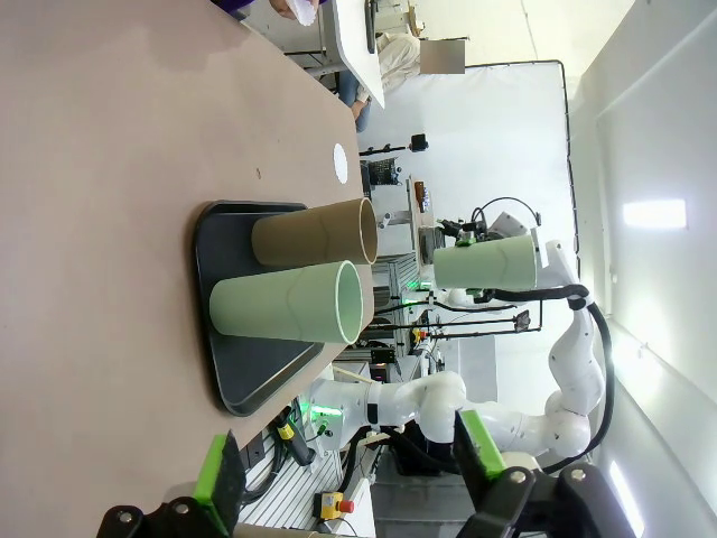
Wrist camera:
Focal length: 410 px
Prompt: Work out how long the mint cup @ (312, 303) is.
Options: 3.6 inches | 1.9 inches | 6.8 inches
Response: 6.8 inches

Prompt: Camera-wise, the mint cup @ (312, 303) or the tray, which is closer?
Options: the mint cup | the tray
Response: the mint cup

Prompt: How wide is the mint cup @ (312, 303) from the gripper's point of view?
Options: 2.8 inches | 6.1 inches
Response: 2.8 inches

